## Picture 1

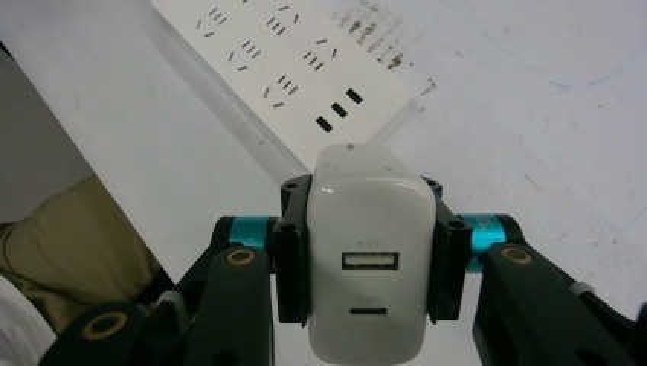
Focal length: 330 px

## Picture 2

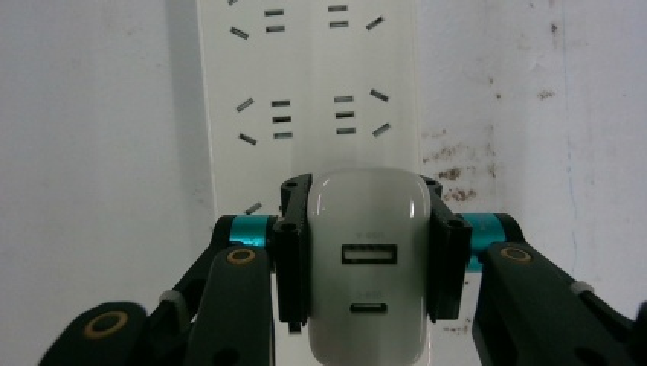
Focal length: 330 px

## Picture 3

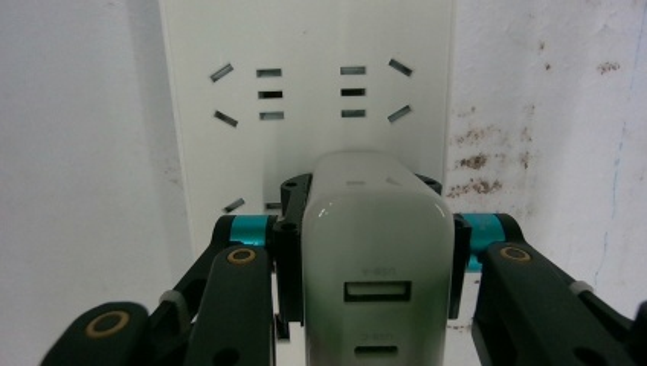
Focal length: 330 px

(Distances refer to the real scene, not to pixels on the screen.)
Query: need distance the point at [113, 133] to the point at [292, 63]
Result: About 8.3 cm.
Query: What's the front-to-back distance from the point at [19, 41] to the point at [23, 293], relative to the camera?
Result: It's 2.5 cm farther away.
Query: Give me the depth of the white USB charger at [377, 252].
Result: 6.2 cm or so.
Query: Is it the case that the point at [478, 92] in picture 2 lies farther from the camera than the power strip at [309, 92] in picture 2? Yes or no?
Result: Yes.
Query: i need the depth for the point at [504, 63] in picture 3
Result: 12.6 cm or so.
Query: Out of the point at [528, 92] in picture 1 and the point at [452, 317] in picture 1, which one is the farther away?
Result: I think the point at [528, 92] in picture 1.
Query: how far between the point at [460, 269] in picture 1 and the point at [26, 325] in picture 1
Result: My estimate is 49.5 cm.
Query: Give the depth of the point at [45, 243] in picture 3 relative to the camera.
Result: About 14.3 cm.
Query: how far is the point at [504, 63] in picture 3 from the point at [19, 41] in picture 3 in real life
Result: I'd say 18.3 cm.
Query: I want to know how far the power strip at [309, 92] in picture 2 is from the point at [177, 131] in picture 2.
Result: 7.2 cm or so.
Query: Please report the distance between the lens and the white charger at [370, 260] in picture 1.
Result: 7.9 cm or so.
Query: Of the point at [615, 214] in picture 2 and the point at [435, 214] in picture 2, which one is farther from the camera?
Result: The point at [615, 214] in picture 2, I'd say.
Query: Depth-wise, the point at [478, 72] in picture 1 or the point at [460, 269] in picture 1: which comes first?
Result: Going with the point at [460, 269] in picture 1.
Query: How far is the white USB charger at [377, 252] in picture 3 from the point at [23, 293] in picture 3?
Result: Best guess: 17.3 cm.
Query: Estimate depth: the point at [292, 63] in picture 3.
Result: About 9.9 cm from the camera.
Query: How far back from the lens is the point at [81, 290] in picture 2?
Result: Around 16.5 cm.
